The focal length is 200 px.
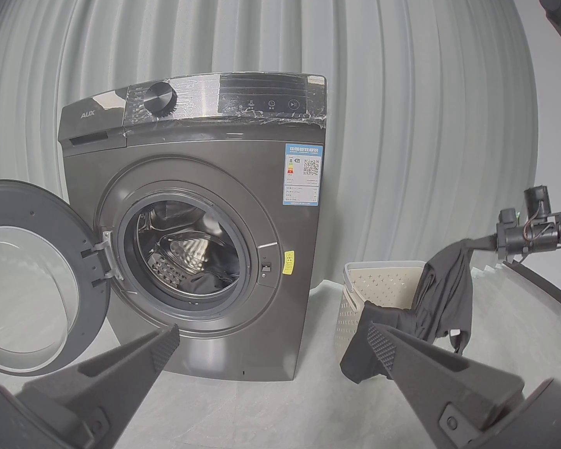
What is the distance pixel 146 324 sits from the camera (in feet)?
1.526

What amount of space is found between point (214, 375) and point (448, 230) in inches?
57.71

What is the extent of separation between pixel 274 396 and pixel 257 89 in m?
0.823

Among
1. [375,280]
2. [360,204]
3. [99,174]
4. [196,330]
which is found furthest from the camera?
[360,204]

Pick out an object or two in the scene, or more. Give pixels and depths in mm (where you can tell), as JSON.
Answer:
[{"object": "drum", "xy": [208, 281], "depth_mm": 599}, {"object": "machine", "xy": [208, 240]}]

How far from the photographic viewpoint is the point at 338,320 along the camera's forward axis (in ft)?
2.360

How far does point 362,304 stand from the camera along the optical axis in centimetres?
50.9

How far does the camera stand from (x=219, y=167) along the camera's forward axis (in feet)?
1.147

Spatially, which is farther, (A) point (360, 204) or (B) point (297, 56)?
(A) point (360, 204)

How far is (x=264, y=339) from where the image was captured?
0.492m

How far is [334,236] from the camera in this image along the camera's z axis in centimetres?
108.4

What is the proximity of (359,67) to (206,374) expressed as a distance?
4.634 ft

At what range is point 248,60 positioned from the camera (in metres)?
0.719

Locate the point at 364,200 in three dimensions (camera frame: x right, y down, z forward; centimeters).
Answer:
(41.8, -12.1, 96.2)

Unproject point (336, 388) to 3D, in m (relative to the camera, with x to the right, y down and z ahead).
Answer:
(0.198, 0.557, 0.560)

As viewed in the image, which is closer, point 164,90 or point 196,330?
point 164,90

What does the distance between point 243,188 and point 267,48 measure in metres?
0.792

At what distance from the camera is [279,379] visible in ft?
1.866
